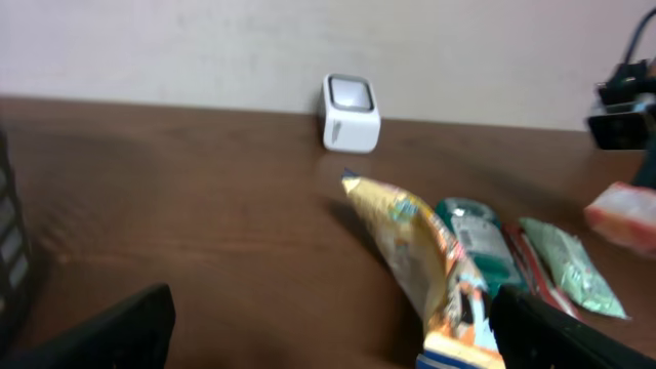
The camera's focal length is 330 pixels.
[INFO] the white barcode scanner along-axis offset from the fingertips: 17.0 in
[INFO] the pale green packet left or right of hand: right
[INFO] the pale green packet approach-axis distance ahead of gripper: 7.5 in
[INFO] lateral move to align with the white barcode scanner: 1.2 in right
